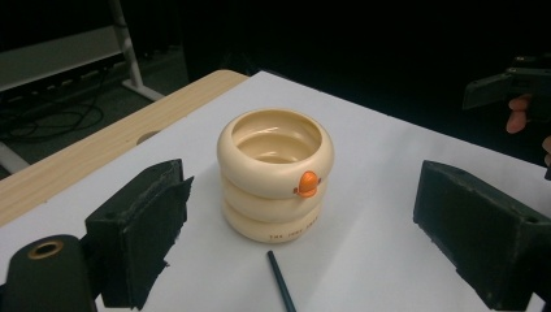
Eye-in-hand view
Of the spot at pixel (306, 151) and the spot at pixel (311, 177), the spot at pixel (311, 177) is higher.
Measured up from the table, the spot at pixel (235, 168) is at 89mm.
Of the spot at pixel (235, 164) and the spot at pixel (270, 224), the spot at pixel (235, 164) is higher.
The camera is 248mm above the table.
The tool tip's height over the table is 166mm.
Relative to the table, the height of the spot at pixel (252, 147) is 62mm.
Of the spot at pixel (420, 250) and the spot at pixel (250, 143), the spot at pixel (250, 143) is higher.
